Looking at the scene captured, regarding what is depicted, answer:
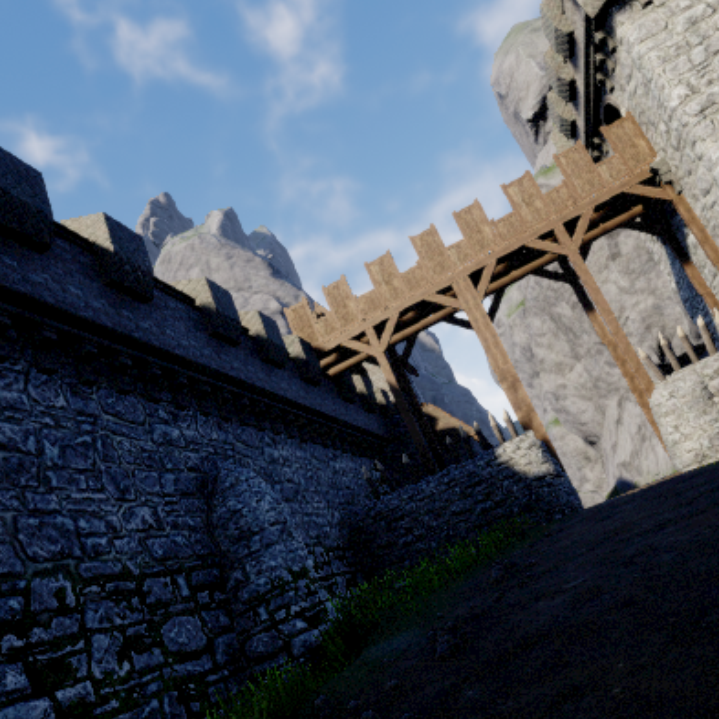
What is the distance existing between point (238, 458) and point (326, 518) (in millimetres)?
4868

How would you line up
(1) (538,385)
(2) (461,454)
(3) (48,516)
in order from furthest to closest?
1. (1) (538,385)
2. (2) (461,454)
3. (3) (48,516)

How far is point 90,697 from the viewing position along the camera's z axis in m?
8.53

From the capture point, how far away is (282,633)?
12.2m

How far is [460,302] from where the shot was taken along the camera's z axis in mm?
22543

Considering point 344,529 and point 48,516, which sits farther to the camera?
point 344,529

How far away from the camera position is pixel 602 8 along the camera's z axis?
19.9 meters

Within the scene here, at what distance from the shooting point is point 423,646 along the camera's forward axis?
8370 mm

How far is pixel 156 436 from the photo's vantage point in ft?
44.0

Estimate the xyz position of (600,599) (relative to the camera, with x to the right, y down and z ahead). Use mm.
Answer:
(2932, 2927, 6778)

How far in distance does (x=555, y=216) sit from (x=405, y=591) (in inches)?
578

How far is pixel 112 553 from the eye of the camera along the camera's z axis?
10417 mm

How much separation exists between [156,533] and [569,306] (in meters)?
50.1

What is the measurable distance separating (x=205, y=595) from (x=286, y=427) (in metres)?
8.58

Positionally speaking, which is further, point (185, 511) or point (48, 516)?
point (185, 511)

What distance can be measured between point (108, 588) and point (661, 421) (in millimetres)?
16710

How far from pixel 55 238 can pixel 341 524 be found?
42.1 ft

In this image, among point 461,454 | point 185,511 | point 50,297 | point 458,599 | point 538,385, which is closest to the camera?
point 458,599

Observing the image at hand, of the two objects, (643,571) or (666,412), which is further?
(666,412)

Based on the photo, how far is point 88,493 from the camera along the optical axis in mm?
10676

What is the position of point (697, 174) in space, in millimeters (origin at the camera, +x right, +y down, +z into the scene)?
(10686, -5713, 18867)

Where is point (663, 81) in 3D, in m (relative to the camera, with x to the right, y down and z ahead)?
(9.38, -8.45, 18.77)

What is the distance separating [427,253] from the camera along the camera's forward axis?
23479mm
